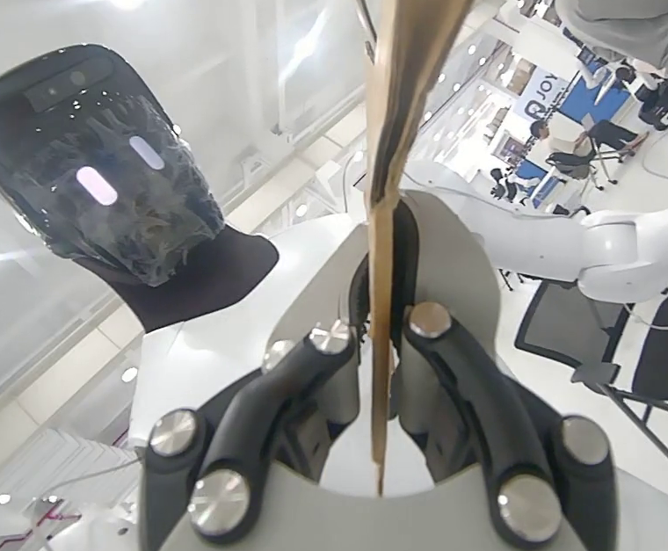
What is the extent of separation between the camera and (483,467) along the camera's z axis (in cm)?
6.7

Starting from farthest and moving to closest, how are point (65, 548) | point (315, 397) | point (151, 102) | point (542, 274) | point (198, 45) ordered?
point (198, 45)
point (542, 274)
point (151, 102)
point (65, 548)
point (315, 397)

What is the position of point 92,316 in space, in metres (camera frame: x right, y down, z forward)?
(-2.677, 0.455, 4.944)

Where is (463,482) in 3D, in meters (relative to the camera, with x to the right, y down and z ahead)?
(0.020, 0.031, 0.066)

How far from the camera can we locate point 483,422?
0.230 ft

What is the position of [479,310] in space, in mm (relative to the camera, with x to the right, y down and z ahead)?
(34, 8, 94)

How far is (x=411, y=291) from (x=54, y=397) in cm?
585.3

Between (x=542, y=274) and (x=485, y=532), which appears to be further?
(x=542, y=274)

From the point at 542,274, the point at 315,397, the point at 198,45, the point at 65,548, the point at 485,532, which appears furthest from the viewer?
the point at 198,45

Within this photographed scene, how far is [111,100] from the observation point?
340 millimetres

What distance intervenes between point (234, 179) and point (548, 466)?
5422mm

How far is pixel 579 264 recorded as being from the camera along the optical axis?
0.541 metres

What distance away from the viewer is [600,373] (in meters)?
1.298

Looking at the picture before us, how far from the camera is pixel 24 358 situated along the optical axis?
493.8cm

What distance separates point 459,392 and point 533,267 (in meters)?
0.541

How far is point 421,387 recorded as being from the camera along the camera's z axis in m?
0.086

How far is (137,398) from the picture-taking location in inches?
15.13

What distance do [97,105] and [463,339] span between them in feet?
1.199

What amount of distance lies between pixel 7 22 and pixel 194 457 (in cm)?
401.5

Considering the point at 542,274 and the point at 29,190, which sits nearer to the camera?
the point at 29,190

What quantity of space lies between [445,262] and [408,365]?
2.7cm

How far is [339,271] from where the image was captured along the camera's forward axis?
10.6 centimetres
